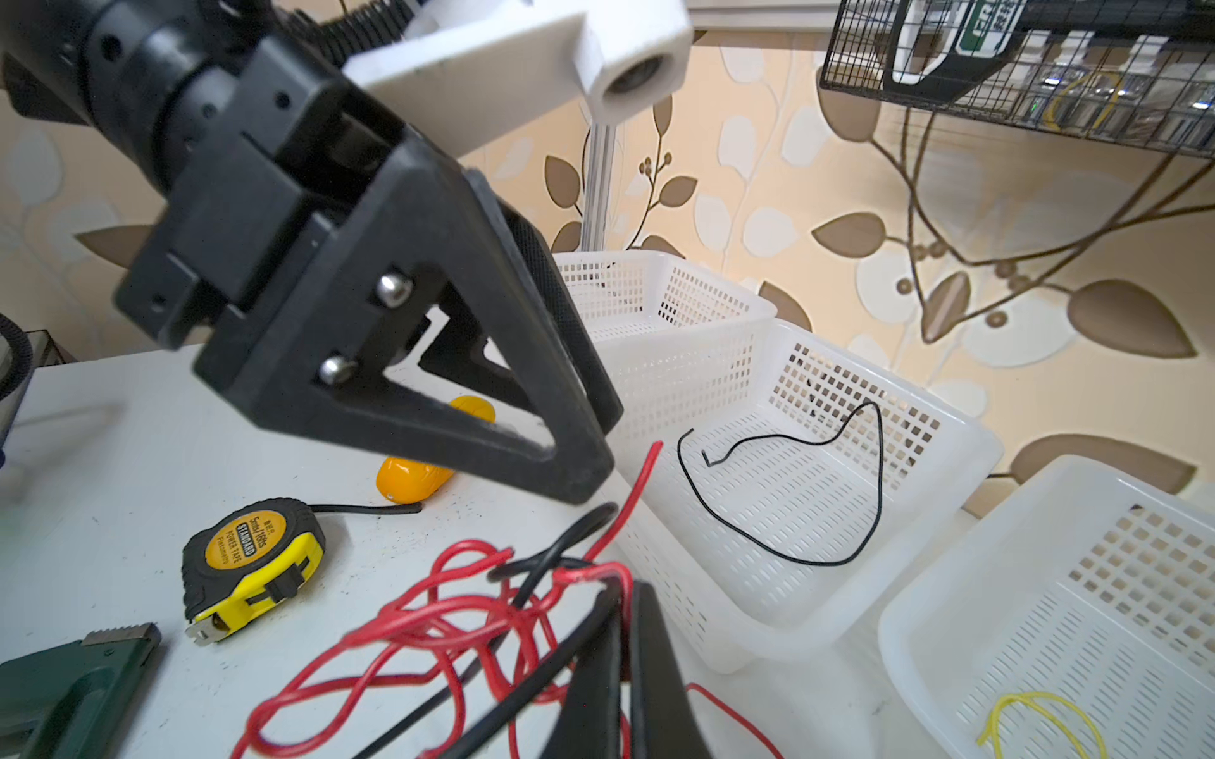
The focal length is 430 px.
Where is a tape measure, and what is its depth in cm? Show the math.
Pixel: (250, 560)
Opposite edges: (221, 521), (270, 608)
Span in pixels = √((270 - 221)² + (608 - 521)²) = 100 px
Actual span ≈ 6.5 cm
Depth = focal length × actual span / span in pixels = 430 × 6.5 / 100 = 27.9 cm
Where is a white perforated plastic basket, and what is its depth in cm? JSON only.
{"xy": [1069, 599], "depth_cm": 36.2}
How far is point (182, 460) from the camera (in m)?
0.36
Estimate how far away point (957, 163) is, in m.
0.42
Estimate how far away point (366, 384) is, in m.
0.10
